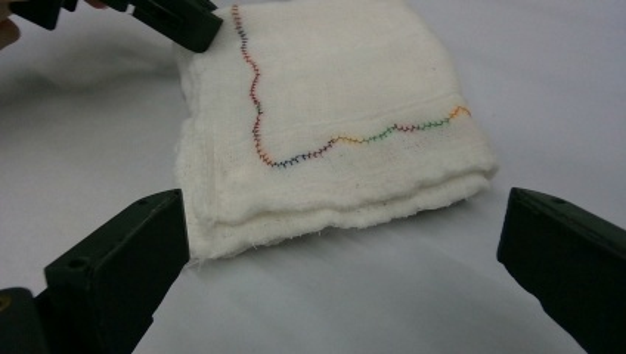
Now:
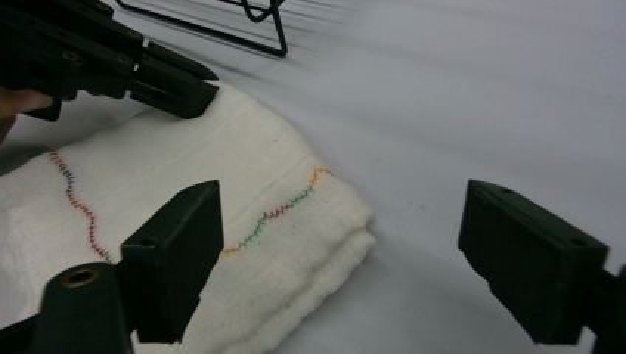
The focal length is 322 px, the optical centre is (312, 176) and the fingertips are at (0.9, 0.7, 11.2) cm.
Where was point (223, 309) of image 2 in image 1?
[332, 179]
